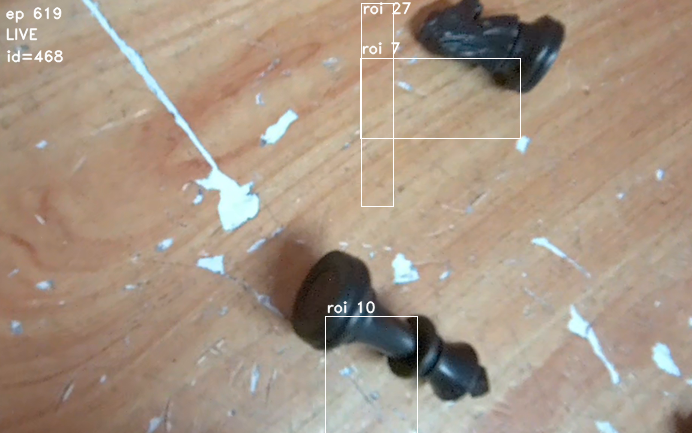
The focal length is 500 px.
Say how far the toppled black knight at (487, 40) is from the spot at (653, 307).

Approx. 0.081 meters

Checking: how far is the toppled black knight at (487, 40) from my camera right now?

Approx. 0.140 meters

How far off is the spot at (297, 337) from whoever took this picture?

Approx. 0.109 meters

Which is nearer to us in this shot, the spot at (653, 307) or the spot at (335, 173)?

The spot at (335, 173)

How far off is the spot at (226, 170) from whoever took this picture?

Approx. 0.110 meters

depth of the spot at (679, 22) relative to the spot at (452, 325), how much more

Approx. 0.063 meters

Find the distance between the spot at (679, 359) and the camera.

Approx. 0.158 meters

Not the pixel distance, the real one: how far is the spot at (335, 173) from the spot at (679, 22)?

Approx. 0.131 meters

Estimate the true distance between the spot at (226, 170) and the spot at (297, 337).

Approx. 0.038 meters

